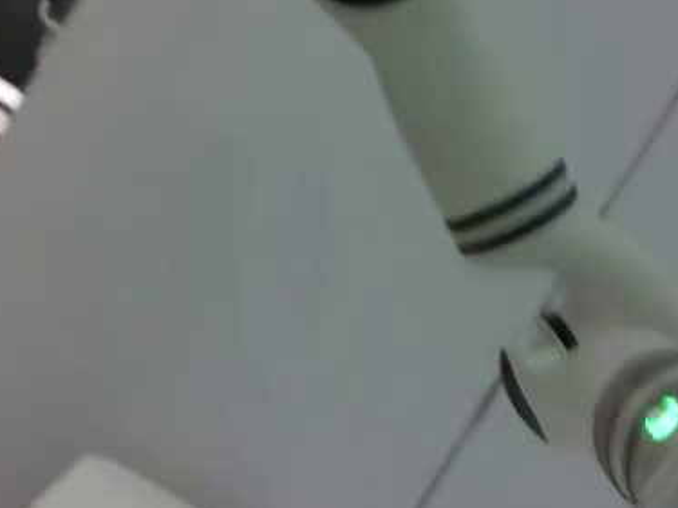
<question>In this image, is the surface at column 268, row 145 over 200 centimetres away from the camera? (Y/N)</question>
<answer>N</answer>
<question>So how far away from us is the surface at column 301, row 355 in this picture in centimetres? Just the number.</question>
<answer>76.2</answer>
<question>Not the pixel distance, the real one: how far is the surface at column 268, row 145 from the surface at column 308, row 273 in centimetres? Just the number.</question>
<answer>9.2</answer>
